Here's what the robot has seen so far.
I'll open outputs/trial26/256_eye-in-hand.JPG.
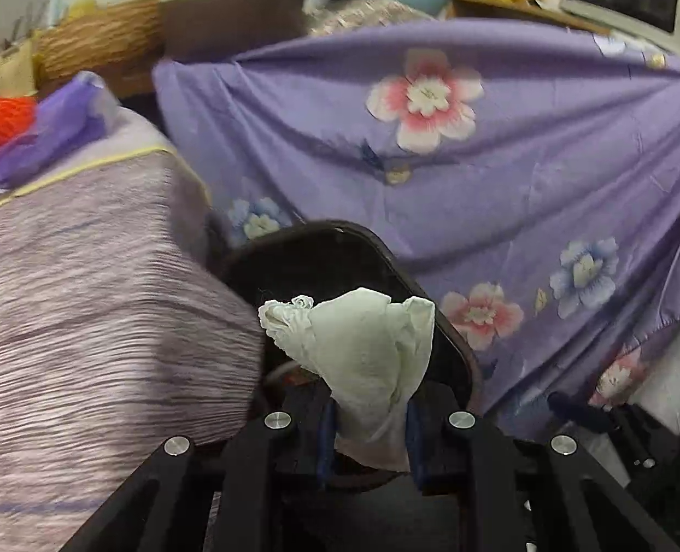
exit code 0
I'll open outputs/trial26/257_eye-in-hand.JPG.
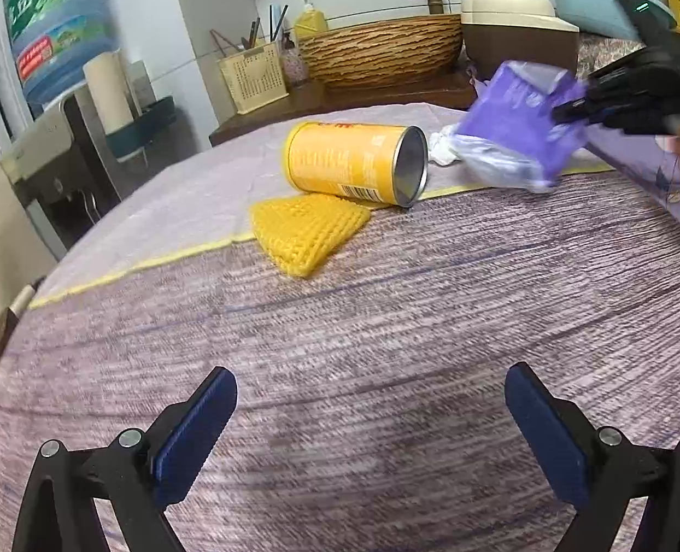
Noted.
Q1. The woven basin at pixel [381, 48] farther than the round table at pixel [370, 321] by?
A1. 12.7 inches

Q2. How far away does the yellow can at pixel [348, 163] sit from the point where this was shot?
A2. 9.9 inches

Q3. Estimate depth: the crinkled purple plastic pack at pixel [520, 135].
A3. 9.7 inches

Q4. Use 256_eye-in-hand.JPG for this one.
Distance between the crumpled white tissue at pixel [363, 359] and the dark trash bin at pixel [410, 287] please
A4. 11.1 inches

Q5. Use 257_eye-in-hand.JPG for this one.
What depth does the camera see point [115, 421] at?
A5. 7.0 inches

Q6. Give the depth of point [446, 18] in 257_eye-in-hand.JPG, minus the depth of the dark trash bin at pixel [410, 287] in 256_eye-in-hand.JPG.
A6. 4.9 inches

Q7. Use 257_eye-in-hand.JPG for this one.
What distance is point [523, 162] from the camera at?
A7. 8.7 inches

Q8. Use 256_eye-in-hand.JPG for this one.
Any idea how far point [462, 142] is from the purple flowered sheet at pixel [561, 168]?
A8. 5.5 inches

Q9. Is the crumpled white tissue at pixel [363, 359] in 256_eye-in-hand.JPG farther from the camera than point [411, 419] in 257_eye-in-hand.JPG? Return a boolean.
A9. false

